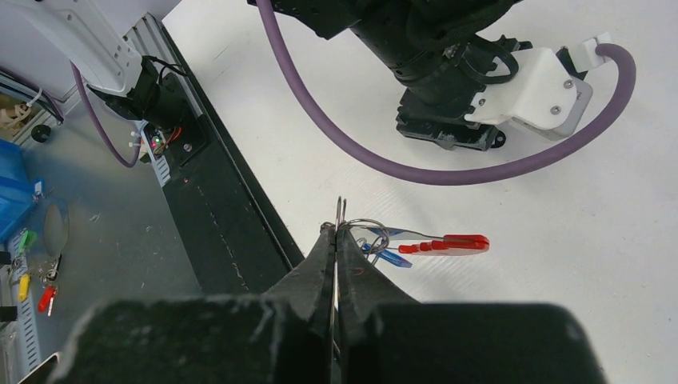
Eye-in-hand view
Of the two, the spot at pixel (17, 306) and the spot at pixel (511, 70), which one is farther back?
spot at pixel (17, 306)
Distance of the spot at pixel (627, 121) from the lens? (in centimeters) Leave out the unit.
35.2
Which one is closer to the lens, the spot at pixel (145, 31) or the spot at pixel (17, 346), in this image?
spot at pixel (17, 346)
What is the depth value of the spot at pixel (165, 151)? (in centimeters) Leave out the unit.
59.3
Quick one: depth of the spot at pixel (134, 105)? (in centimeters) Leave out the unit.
52.6
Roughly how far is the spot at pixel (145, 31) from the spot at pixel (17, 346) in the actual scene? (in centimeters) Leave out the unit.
64.2
